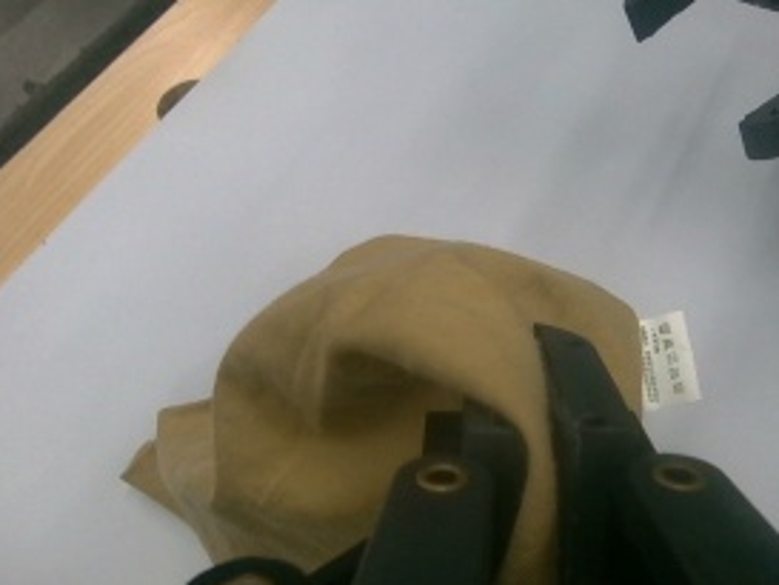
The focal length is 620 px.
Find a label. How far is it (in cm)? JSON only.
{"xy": [669, 355], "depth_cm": 33.6}
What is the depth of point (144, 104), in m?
0.448
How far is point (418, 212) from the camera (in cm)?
38.1
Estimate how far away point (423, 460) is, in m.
0.077
